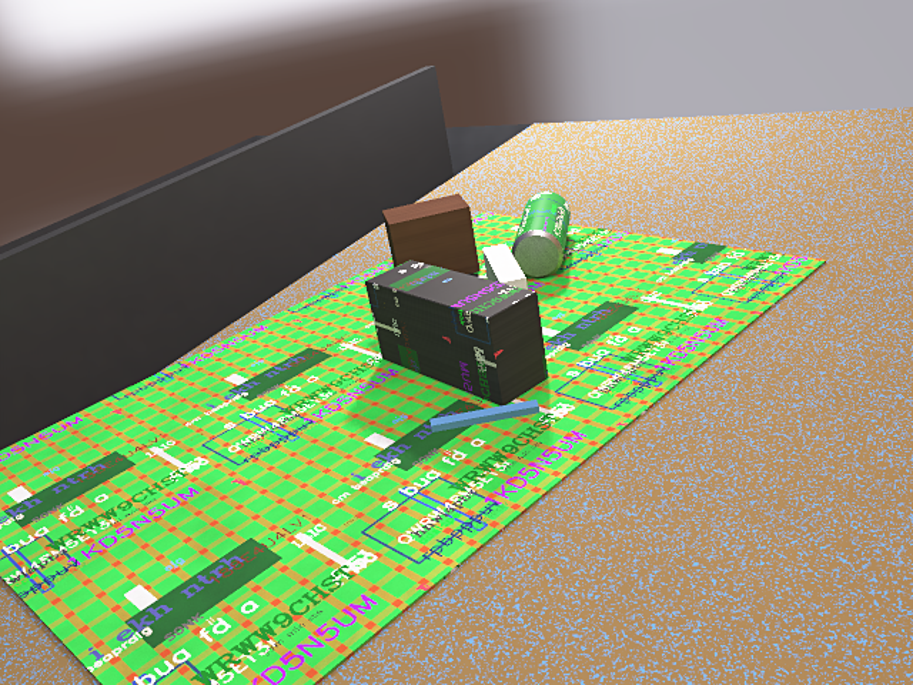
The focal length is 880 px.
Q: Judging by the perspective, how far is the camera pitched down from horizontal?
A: 26 deg
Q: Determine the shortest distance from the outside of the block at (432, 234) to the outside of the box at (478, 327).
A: 13 centimetres
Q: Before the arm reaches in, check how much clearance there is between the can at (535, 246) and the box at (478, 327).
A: 13 centimetres
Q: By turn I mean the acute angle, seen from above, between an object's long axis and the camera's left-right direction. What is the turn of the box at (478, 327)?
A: 48 deg
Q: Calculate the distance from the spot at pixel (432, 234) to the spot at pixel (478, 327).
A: 28 centimetres
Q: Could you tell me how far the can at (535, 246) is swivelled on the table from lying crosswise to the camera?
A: 80 deg
